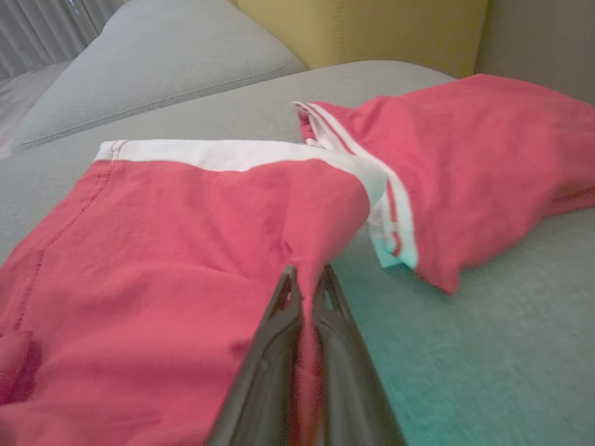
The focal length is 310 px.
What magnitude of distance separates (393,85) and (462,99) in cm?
13.0

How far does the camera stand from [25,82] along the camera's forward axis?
2.600m

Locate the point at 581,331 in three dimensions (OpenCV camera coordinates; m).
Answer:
(0.123, 0.047, 0.122)

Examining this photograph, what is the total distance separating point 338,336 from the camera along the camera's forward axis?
6.9 centimetres

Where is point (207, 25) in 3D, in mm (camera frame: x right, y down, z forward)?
(-228, -500, 809)

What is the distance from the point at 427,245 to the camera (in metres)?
0.141

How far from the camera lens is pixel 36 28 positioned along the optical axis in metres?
2.778

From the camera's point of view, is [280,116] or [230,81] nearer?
[280,116]

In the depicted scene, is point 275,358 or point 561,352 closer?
point 275,358

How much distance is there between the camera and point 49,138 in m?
0.513

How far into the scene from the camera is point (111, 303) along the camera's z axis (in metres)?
0.115

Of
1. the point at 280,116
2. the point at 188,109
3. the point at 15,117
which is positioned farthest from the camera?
the point at 15,117

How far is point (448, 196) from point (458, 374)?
87 mm

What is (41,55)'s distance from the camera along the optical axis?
2899mm

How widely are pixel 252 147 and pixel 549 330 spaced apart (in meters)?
0.155

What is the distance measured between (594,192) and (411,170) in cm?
11.0

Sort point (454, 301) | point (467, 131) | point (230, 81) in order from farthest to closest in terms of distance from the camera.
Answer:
point (230, 81) → point (467, 131) → point (454, 301)

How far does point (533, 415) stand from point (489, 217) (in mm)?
89

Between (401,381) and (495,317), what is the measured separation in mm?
54

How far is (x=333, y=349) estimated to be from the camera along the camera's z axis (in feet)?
0.219

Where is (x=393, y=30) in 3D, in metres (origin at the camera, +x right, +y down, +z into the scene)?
(0.160, -0.320, 0.524)

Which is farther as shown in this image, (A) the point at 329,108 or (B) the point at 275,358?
(A) the point at 329,108

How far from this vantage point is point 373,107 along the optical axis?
8.95 inches
